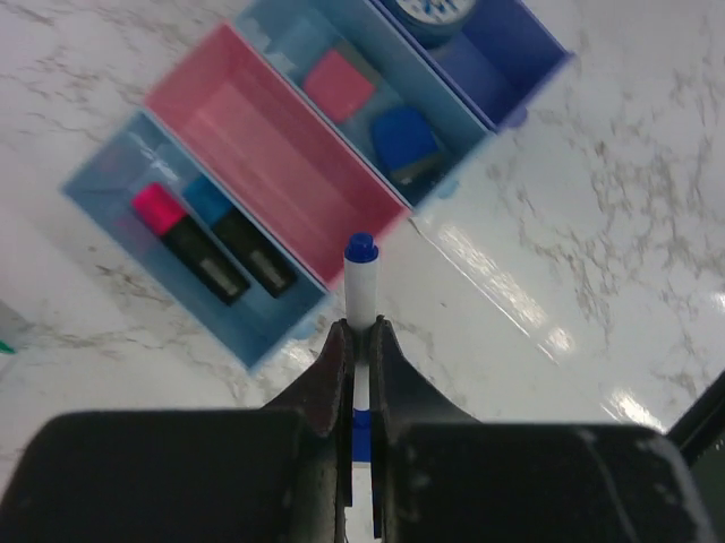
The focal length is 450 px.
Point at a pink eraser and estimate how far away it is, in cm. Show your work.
Position in the image: (341, 82)
Edges: (319, 61), (362, 104)
Apparent size = sqrt((362 - 319)^2 + (104 - 61)^2) = 61 px
Real size: about 4.4 cm
Depth = focal length * real size / apparent size = 450 * 4.4 / 61 = 32.5 cm
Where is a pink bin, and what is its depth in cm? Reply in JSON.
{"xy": [265, 146], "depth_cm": 34.5}
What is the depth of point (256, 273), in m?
0.337
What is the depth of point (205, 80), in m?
0.311
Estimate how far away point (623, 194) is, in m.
0.380
